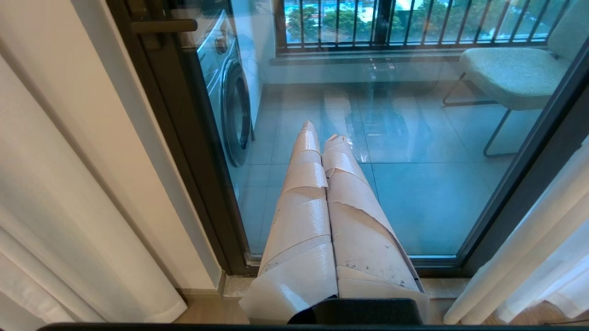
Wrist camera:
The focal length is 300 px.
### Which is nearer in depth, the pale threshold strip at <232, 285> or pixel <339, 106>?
pixel <339, 106>

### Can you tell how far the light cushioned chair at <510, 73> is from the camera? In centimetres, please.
65

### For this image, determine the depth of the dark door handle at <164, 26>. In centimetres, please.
52

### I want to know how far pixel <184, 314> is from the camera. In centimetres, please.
116

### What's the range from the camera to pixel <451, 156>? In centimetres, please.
83

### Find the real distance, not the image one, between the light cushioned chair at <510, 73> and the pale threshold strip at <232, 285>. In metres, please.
1.15

